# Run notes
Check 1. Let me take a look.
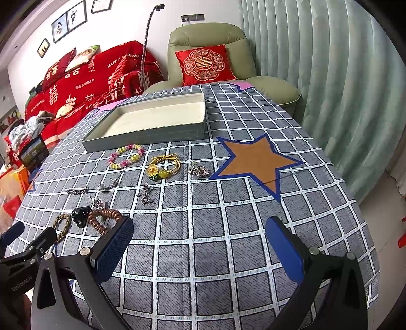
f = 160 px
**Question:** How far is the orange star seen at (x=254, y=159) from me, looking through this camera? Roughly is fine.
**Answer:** approximately 24 centimeters

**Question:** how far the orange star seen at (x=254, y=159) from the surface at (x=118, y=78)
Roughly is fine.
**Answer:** approximately 110 centimeters

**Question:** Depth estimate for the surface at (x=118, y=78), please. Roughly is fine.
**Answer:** approximately 85 centimeters

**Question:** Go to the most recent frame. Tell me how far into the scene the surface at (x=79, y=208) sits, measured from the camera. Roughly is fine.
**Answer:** approximately 18 centimeters

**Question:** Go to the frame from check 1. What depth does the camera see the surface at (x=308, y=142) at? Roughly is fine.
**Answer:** approximately 26 centimeters

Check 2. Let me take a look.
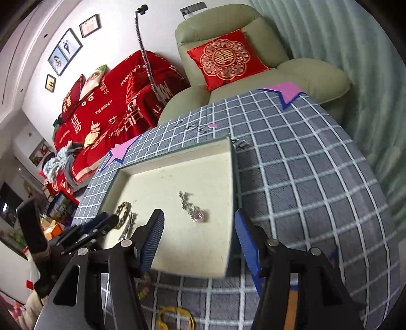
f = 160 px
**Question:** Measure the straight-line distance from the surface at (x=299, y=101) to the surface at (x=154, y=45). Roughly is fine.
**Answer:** approximately 160 centimeters

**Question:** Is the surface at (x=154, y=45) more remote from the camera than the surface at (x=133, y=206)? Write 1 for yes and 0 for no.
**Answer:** 1

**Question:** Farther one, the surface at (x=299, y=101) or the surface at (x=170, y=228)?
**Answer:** the surface at (x=299, y=101)

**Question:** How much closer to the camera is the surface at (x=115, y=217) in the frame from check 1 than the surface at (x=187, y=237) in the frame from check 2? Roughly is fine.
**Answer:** 3 centimeters

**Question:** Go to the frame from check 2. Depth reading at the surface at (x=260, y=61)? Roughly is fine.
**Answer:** approximately 72 centimeters

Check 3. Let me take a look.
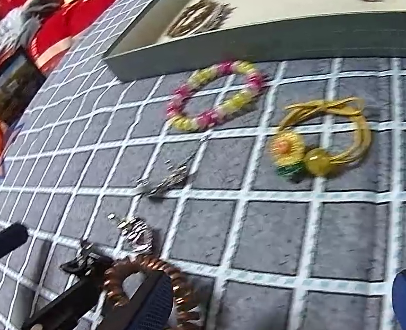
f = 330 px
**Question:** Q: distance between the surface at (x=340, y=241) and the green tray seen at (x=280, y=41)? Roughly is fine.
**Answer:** approximately 14 centimeters

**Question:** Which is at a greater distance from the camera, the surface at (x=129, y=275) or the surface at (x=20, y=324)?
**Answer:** the surface at (x=20, y=324)

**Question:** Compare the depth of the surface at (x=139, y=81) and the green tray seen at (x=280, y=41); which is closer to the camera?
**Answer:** the green tray seen at (x=280, y=41)

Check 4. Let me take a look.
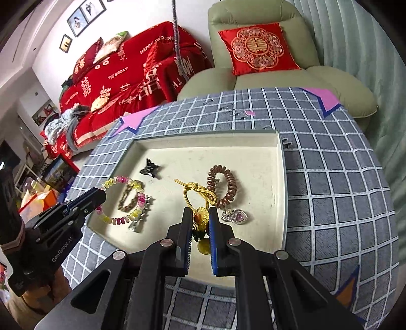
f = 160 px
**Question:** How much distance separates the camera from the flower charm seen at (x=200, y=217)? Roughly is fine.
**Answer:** approximately 12 centimeters

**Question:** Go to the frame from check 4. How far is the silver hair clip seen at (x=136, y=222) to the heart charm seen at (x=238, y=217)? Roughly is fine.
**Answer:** approximately 15 centimeters

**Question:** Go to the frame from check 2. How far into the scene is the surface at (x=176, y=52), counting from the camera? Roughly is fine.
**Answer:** approximately 120 centimeters

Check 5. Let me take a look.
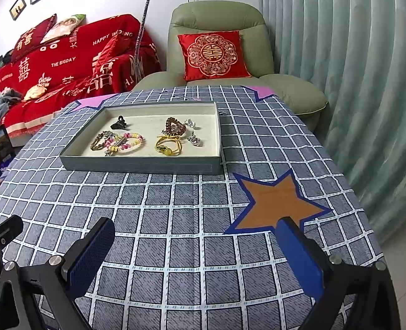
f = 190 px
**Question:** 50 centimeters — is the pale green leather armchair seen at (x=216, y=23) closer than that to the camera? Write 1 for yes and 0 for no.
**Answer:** 0

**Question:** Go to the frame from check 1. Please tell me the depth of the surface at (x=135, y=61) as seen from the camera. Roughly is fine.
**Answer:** approximately 109 centimeters

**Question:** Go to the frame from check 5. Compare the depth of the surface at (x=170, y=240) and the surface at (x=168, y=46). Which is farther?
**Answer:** the surface at (x=168, y=46)

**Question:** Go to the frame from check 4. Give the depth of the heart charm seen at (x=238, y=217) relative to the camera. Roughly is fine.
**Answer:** approximately 18 centimeters

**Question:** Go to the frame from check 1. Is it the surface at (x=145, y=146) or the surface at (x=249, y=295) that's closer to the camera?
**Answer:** the surface at (x=249, y=295)

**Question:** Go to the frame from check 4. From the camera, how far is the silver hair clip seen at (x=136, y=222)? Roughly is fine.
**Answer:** approximately 22 centimeters

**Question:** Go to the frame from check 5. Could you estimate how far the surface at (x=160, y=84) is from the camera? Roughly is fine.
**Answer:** approximately 86 centimeters

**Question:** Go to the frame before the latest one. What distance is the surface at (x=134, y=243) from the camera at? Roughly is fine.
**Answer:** approximately 20 centimeters

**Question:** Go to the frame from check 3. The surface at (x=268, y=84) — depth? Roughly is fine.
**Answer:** approximately 21 centimeters

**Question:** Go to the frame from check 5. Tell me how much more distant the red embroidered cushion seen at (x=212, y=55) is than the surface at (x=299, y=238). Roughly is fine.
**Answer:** approximately 95 centimeters

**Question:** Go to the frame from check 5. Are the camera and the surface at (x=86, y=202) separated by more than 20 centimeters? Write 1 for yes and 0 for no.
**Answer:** 1

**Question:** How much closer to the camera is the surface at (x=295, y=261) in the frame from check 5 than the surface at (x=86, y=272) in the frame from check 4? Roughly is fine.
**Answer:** 11 centimeters

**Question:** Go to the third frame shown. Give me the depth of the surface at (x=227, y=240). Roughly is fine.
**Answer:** approximately 16 centimeters

